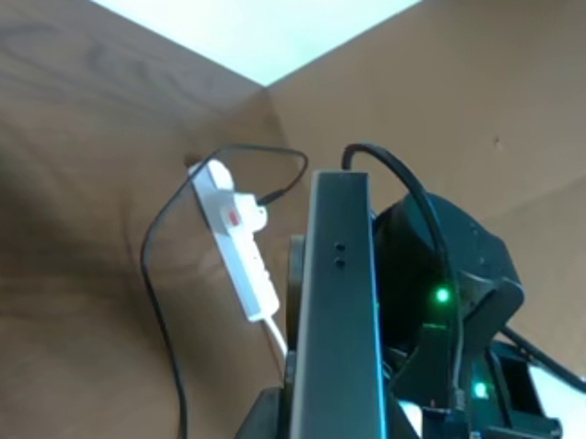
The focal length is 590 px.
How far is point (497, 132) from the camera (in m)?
1.015
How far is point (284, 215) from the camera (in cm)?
99.0
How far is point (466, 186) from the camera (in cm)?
103.2
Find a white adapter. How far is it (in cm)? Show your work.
Pixel: (234, 213)
Opposite edges: (213, 161), (275, 312)
Span in pixels = √((275 − 213)² + (312 − 161)²) = 163 px
Physical span ≈ 20.5 cm
Distance from the camera = focal length × physical span ÷ span in pixels = 590 × 20.5 ÷ 163 = 74.2 cm
